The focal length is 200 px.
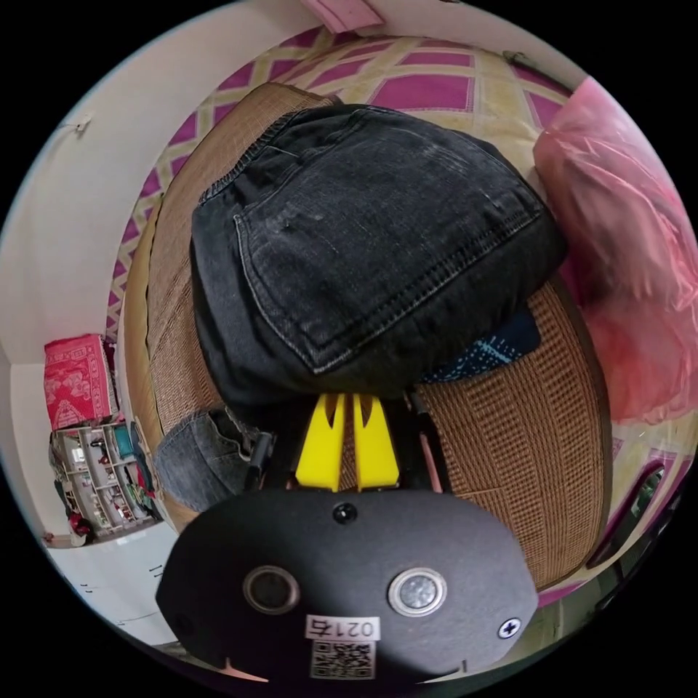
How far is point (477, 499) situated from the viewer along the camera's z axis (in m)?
0.15

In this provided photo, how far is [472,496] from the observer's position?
149 mm
